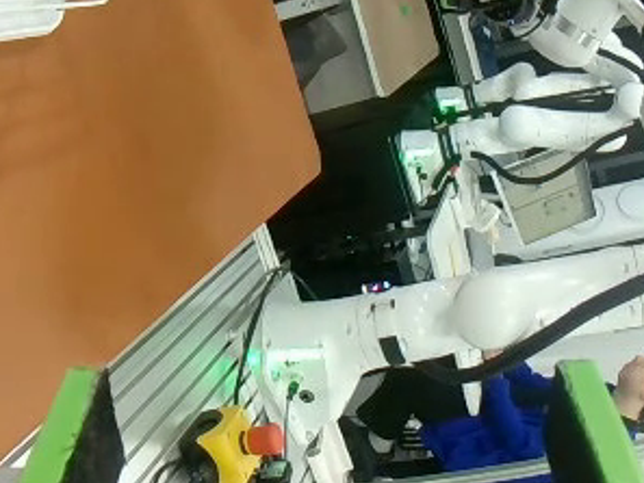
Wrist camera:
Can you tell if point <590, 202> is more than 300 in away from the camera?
No

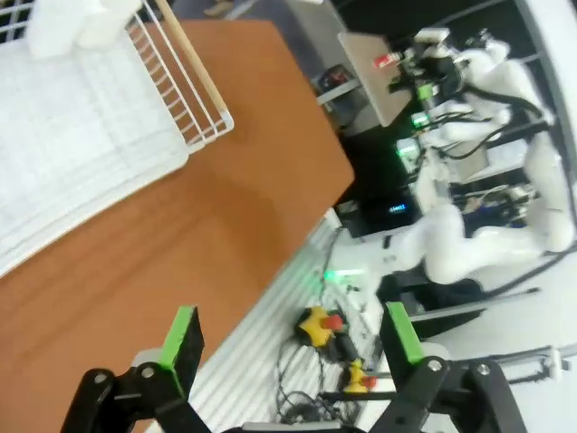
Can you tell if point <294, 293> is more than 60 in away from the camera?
No

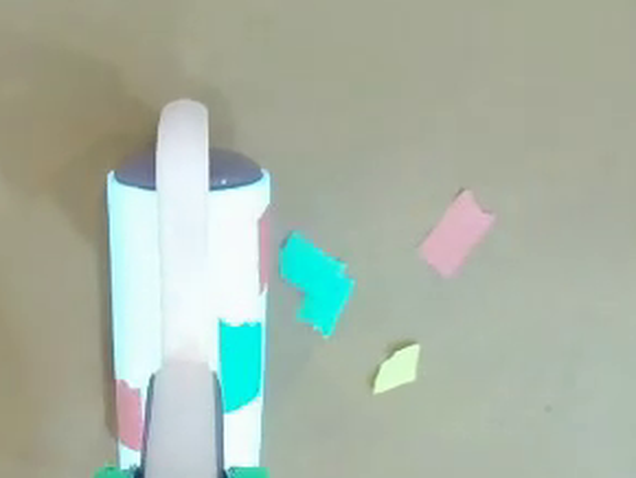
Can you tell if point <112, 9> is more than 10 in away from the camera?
No

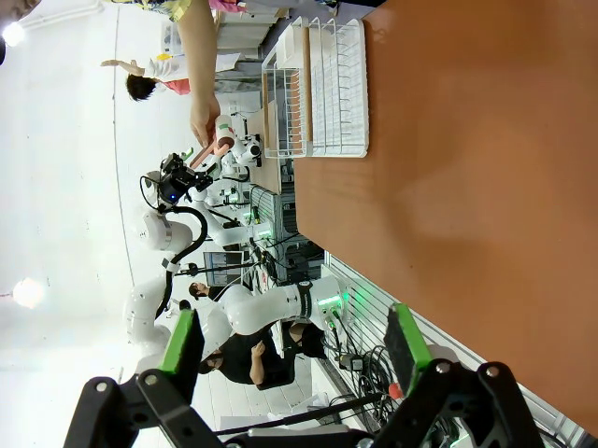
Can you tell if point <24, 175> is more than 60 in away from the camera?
Yes

